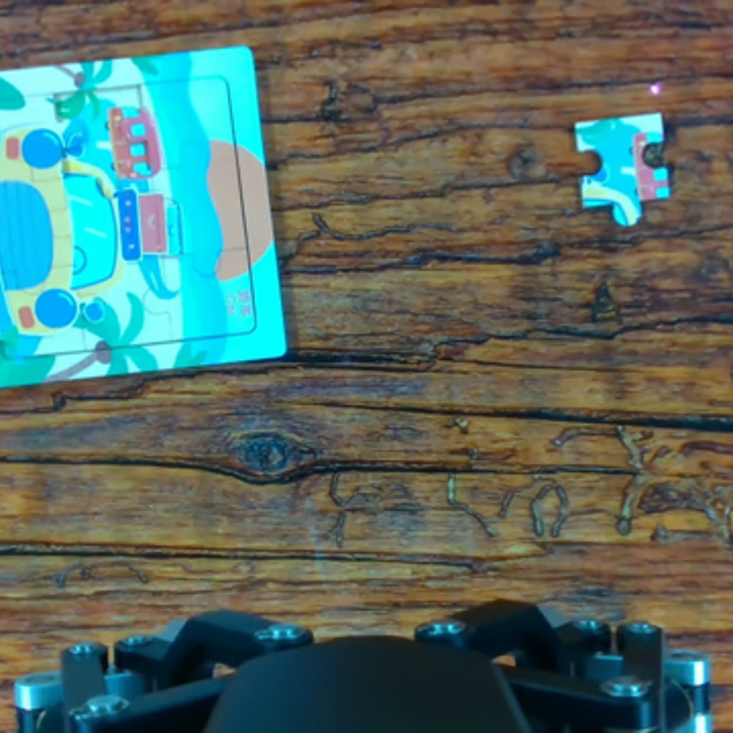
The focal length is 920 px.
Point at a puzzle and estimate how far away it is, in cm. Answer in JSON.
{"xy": [628, 182], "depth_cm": 44.5}
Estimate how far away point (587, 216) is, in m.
0.447
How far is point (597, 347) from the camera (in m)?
0.448
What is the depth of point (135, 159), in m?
0.440
